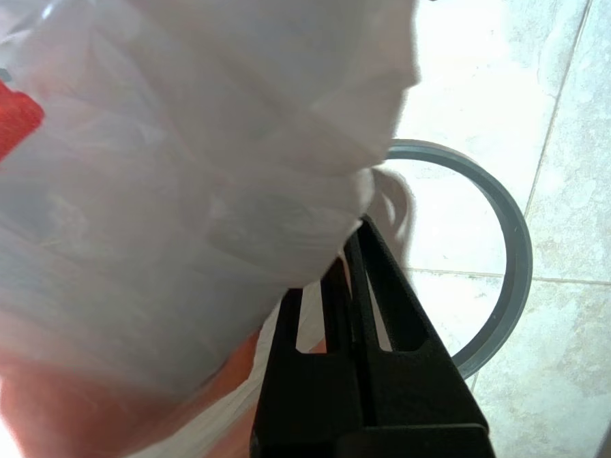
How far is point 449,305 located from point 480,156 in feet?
0.452

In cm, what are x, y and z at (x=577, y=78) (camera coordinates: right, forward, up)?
(20.8, 33.5, 11.5)

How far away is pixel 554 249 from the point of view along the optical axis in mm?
390

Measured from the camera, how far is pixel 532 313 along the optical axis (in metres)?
0.414

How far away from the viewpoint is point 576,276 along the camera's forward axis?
0.402 m

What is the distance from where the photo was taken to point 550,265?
39.6cm

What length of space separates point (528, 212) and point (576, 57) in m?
0.124

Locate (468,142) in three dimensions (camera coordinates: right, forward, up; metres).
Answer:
(0.128, 0.347, 0.068)

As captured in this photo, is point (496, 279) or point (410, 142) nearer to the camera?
point (410, 142)

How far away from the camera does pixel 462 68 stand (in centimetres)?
32.5

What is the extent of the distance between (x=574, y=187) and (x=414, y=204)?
0.453 feet

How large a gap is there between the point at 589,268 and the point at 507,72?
0.659 ft

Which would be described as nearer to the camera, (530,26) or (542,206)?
(530,26)

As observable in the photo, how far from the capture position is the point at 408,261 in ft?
1.262

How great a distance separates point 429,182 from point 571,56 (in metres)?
0.138

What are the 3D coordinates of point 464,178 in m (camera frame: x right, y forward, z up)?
(0.129, 0.358, 0.041)

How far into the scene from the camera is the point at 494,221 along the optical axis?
14.75 inches

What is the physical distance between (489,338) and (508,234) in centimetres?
10.6

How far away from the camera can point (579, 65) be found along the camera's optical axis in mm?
331

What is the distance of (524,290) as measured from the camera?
0.400 metres
